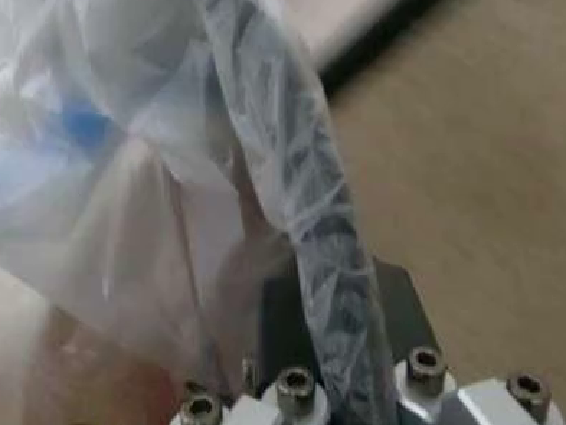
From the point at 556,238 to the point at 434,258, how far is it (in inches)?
3.67

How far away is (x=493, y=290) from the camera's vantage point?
37.2 cm

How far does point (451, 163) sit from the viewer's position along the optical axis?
0.43 m

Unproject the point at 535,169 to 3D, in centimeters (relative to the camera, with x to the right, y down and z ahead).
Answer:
(20.4, -2.6, 38.4)

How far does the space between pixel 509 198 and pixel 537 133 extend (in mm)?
46

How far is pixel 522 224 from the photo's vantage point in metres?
0.38

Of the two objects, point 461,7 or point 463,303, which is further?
point 461,7

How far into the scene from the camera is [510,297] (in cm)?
36.4

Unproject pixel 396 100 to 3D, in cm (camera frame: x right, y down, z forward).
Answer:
(11.5, -8.5, 48.4)

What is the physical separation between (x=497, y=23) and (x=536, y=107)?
0.08 m

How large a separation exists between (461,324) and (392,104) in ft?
0.62

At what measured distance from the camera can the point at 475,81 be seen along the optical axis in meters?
0.44

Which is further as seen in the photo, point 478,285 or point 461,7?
point 461,7

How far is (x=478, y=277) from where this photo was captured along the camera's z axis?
38.1 cm

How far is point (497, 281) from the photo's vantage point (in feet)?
1.22

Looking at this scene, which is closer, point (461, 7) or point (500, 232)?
point (500, 232)

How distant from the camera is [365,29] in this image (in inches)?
18.70

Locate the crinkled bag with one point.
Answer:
(102, 123)
